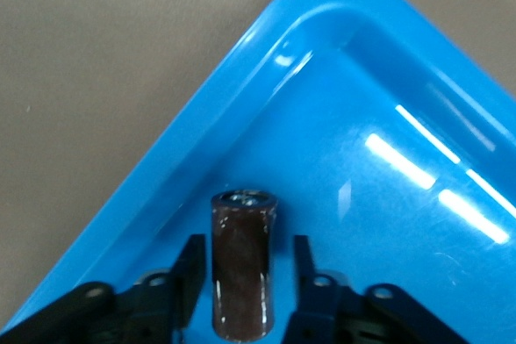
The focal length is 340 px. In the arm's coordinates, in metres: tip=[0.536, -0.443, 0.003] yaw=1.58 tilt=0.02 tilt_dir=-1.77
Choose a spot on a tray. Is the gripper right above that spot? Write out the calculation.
Tray: at (407, 230)
Going straight down, the gripper lands at: (248, 265)
Offset right in the image ≈ 0.079 m
Offset up in the image ≈ 0.014 m
Image right, in the arm's axes = (cos(yaw), sin(yaw)) = (cos(1.58), sin(1.58)) = (-0.009, 1.000)
Image up, in the arm's axes = (-sin(yaw), cos(yaw)) = (-1.000, -0.009)
Move = offset right × image right + offset up × image up = 0.079 × (-0.009, 1.000) + 0.014 × (-1.000, -0.009) = (-0.015, 0.079) m
Target = tip + move = (0.536, -0.443) + (-0.015, 0.079) = (0.521, -0.364) m
Distance to move = √((-0.015)² + 0.079²) = 0.080 m
Lined up (within 0.02 m)? 0.080 ≥ 0.02, so no
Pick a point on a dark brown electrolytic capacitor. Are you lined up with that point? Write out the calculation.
Dark brown electrolytic capacitor: at (243, 261)
Going straight down, the gripper lands at: (248, 265)
Offset right in the image ≈ 0.001 m
Offset up in the image ≈ 0.014 m
Image right, in the arm's axes = (cos(yaw), sin(yaw)) = (cos(1.58), sin(1.58)) = (-0.009, 1.000)
Image up, in the arm's axes = (-sin(yaw), cos(yaw)) = (-1.000, -0.009)
Move = offset right × image right + offset up × image up = 0.001 × (-0.009, 1.000) + 0.014 × (-1.000, -0.009) = (-0.014, 0.001) m
Target = tip + move = (0.536, -0.443) + (-0.014, 0.001) = (0.522, -0.442) m
Distance to move = √((-0.014)² + 0.001²) = 0.014 m
Lined up (within 0.02 m)? 0.014 < 0.02, so yes
